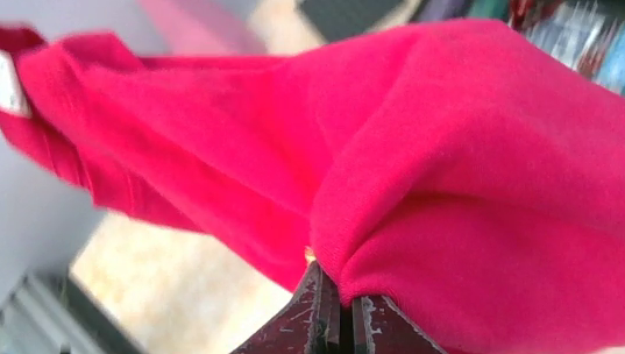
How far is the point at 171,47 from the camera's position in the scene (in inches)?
26.32

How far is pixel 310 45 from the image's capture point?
0.725 meters

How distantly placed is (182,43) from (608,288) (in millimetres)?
608

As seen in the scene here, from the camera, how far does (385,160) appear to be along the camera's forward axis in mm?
137

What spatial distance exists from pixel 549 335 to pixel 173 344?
1.863 ft

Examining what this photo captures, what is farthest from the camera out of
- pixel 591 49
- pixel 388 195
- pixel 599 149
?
pixel 591 49

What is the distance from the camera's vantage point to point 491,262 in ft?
0.468

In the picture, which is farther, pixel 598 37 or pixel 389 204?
pixel 598 37

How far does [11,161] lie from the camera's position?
700 millimetres

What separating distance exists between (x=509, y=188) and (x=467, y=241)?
20mm

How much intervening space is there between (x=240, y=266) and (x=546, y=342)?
0.517 metres

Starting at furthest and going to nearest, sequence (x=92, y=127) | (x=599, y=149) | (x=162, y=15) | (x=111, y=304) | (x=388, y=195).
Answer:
(x=111, y=304) → (x=162, y=15) → (x=92, y=127) → (x=599, y=149) → (x=388, y=195)

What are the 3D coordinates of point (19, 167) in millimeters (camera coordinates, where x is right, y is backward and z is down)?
(-393, -713, -13)

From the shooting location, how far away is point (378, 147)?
0.142 m

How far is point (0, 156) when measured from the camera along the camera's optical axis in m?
0.689

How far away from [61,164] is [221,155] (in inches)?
4.34

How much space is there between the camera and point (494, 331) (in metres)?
0.136

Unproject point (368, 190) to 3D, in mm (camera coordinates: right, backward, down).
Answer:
(15, -132, 4)

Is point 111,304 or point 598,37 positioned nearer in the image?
point 598,37

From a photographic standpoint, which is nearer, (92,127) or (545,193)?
(545,193)

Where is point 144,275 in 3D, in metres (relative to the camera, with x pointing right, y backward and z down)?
(-0.224, -0.696, 0.133)

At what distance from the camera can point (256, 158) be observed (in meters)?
0.195

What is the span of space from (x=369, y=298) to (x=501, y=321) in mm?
55
